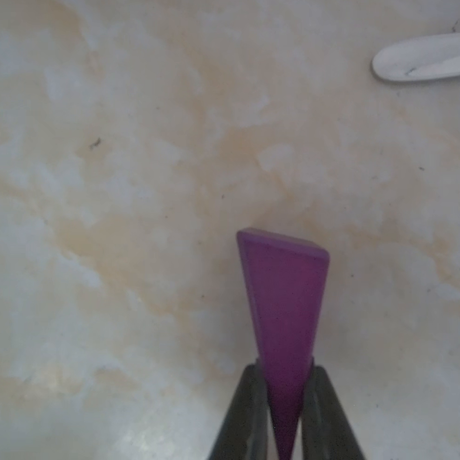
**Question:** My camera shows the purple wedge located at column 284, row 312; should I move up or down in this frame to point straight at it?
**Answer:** Up

